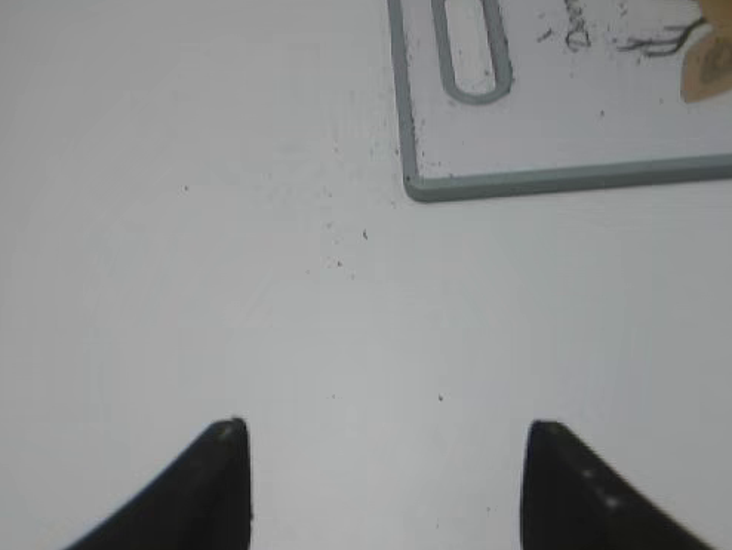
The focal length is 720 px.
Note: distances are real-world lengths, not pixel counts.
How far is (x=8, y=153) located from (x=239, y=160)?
0.443 ft

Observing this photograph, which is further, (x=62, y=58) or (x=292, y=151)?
(x=62, y=58)

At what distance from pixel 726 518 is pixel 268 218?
257 mm

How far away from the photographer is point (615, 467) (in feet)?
1.037

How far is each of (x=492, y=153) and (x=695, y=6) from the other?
163mm

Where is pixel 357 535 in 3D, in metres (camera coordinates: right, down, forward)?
(-0.003, 0.111, 0.309)

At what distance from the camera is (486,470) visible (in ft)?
1.046

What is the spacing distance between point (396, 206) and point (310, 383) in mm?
108

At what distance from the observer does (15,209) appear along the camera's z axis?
40.4 centimetres

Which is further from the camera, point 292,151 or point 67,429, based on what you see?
point 292,151

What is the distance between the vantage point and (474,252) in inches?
14.69

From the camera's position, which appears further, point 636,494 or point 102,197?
point 102,197

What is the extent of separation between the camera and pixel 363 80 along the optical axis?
43.5 cm

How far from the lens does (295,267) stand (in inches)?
14.78

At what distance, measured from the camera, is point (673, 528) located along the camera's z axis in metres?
0.085

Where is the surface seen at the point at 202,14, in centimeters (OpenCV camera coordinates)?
(-10.4, -16.6, 47.0)

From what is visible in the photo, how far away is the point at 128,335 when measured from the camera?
362 mm

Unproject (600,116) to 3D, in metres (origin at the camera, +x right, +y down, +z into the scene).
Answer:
(0.129, -0.087, 0.401)

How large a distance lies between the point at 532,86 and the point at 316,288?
17.1cm

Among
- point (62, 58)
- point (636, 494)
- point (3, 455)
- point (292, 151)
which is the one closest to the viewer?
point (636, 494)

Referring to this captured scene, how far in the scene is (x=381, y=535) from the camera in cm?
30.8

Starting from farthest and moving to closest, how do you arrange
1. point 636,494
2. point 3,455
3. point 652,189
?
point 652,189
point 3,455
point 636,494

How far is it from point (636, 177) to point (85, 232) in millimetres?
294
